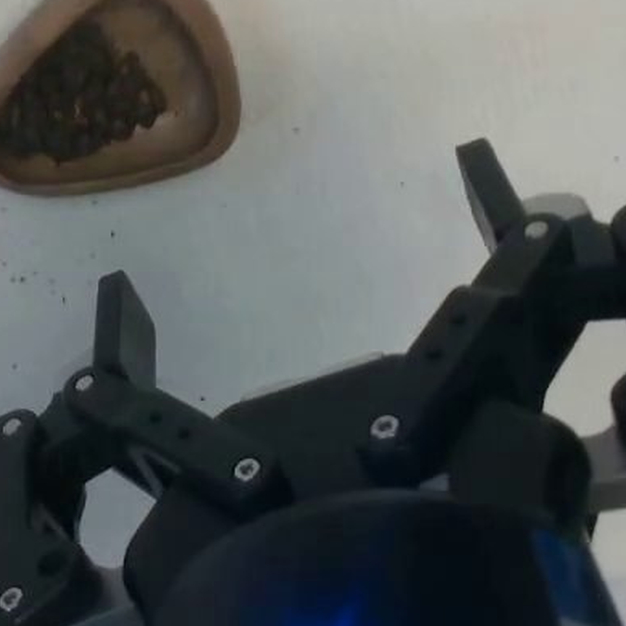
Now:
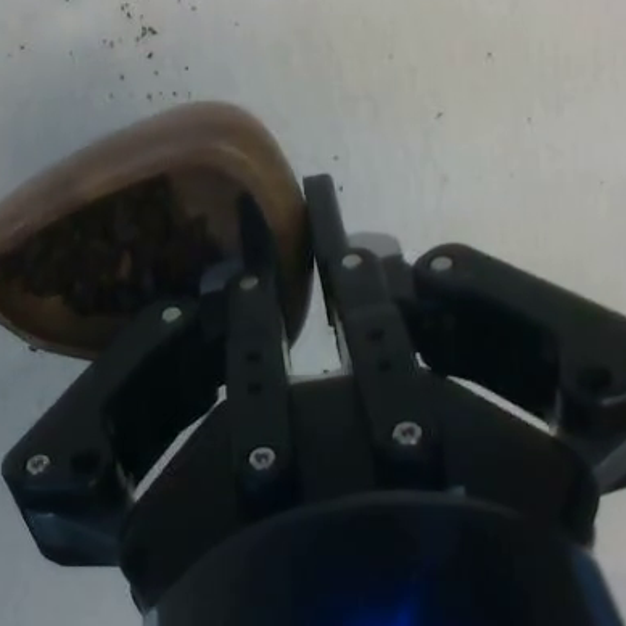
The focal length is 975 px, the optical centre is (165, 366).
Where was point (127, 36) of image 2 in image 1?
out of view
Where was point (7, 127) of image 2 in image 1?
out of view
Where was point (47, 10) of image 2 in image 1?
out of view
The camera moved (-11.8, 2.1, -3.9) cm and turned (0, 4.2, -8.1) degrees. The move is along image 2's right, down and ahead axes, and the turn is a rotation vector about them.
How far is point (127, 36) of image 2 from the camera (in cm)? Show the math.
Same point in image 1: out of view, so can't triangulate
Estimated depth ≈ 37.4 cm
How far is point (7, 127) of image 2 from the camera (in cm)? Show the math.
Same point in image 1: out of view, so can't triangulate
Estimated depth ≈ 39.4 cm
